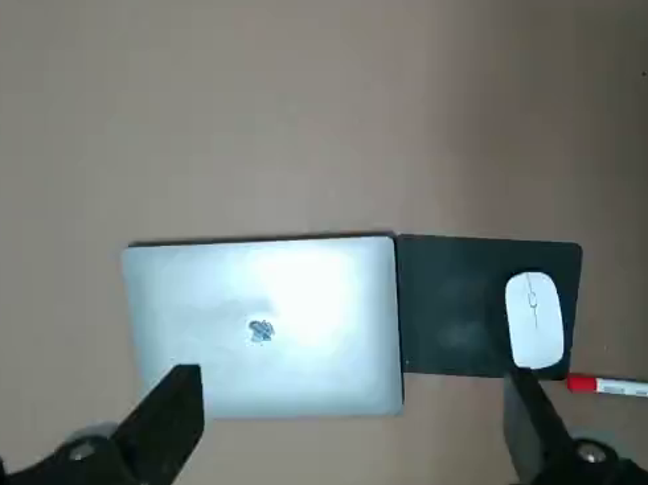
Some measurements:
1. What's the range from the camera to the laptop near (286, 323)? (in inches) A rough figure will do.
23 inches.
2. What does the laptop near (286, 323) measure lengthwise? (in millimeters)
302 millimeters.
